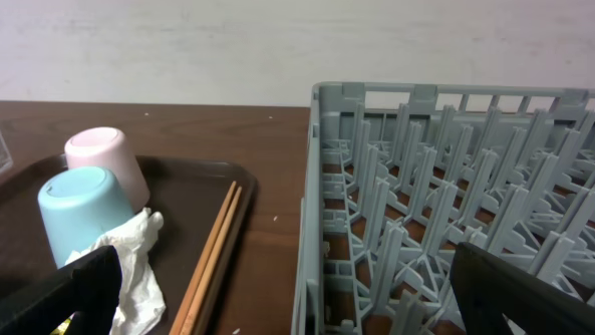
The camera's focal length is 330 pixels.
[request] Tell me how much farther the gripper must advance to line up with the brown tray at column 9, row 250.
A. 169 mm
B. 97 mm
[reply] A.
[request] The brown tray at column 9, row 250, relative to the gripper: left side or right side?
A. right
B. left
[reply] B.
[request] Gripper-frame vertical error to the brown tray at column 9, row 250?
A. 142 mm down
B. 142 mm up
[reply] A.
